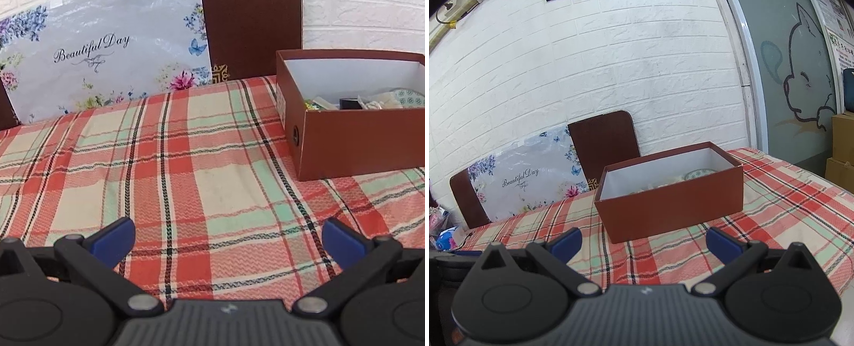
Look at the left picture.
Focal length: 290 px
The camera is separated from the brown cardboard box near (384, 141) by 29.2 cm.
From the plaid tablecloth near (177, 175) to the brown cardboard box near (384, 141) it is 26.2 cm.
The range from the camera to the plaid tablecloth near (177, 175) is 37.0 cm.
The distance between the camera and the point at (364, 41) comes out to 57.6 cm.
Looking through the camera, the point at (357, 7) is about 51.9 cm away.
The nearer to the camera, of the point at (84, 114) and the point at (402, 197), is the point at (402, 197).
The distance between the lens and the point at (73, 23) is 45.8 cm.
When the point at (232, 215) and the point at (133, 173) are compared by distance to the camera, the closer is the point at (232, 215).
